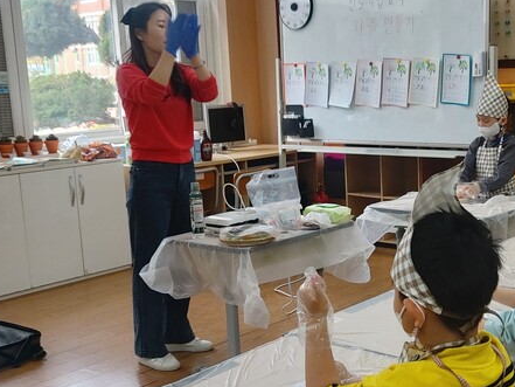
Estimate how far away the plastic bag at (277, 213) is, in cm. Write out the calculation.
Edges: (252, 207), (300, 204)
True size: about 20.8 cm
Apparent size = sqrt((300 - 252)^2 + (207 - 204)^2) = 48 px
Focal length: about 810 px
Depth = focal length * true size / apparent size = 810 * 20.8 / 48 = 351.0 cm
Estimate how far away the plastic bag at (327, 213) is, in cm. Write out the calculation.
Edges: (302, 215), (352, 214)
True size: about 23.3 cm
Apparent size = sqrt((352 - 302)^2 + (215 - 214)^2) = 50 px
Depth = focal length * true size / apparent size = 810 * 23.3 / 50 = 377.5 cm
